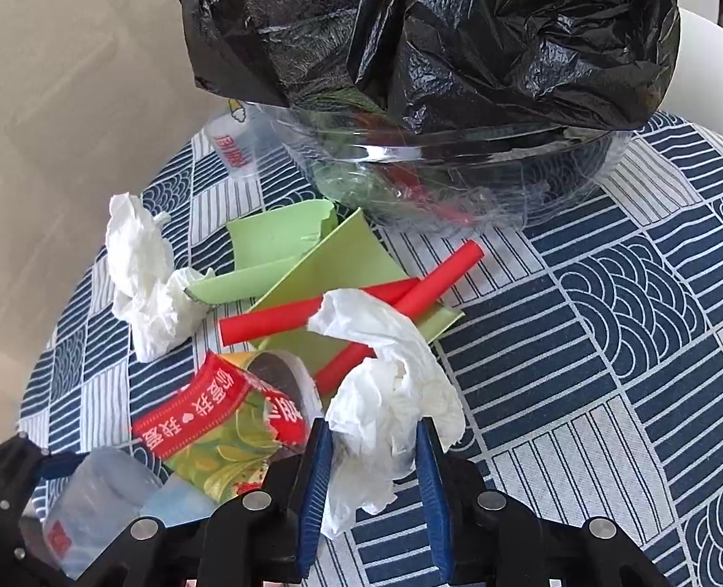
what depth is the crumpled tissue near (390, 414) at
(Unit: meters) Leave out the unit. Answer: 0.113
What distance is there between the crumpled tissue near (390, 414) and the patterned tablecloth near (644, 358), in meters? Leave out the unit. Answer: 0.136
Distance from camera: which is greater, the spot at (117, 153) or the patterned tablecloth near (644, 358)? Answer: spot at (117, 153)
